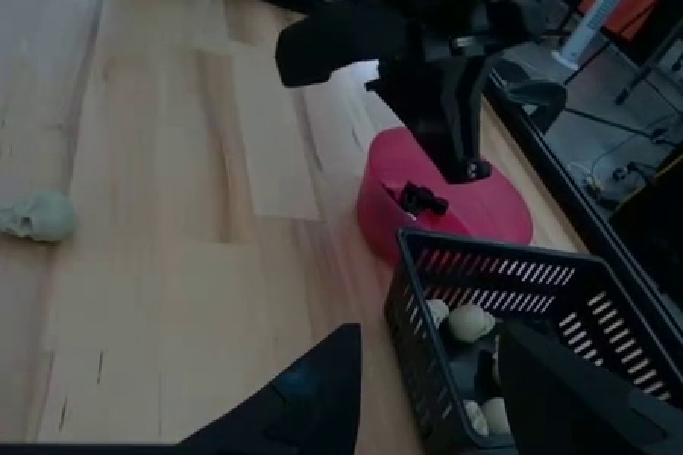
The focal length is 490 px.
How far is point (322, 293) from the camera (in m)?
0.272
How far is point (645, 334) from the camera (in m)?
0.280
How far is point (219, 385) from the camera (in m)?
0.211
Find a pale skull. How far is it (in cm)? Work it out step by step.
Pixel: (37, 219)
Edges: (27, 238), (32, 195)
Size in the image = sqrt((32 - 27)^2 + (238 - 195)^2) = 43 px
Actual size: about 1.8 cm
Distance = focal length * actual size / size in the image = 490 * 1.8 / 43 = 20.5 cm
